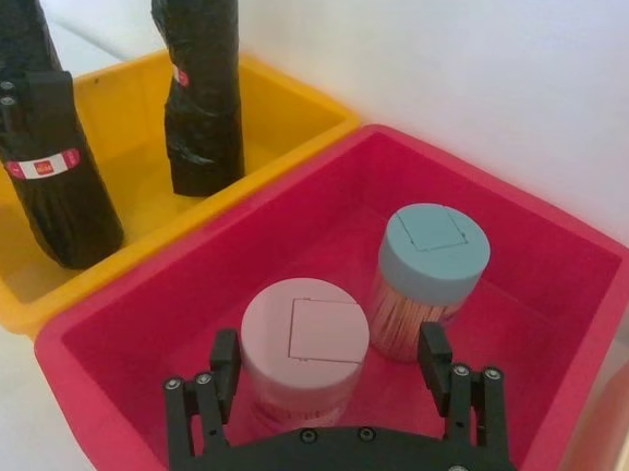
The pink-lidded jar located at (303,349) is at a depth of 153 mm.
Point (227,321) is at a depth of 247 mm.
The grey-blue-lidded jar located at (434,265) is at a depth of 190 mm.
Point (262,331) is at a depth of 162 mm.
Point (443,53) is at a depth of 260 mm.
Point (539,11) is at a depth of 216 mm.
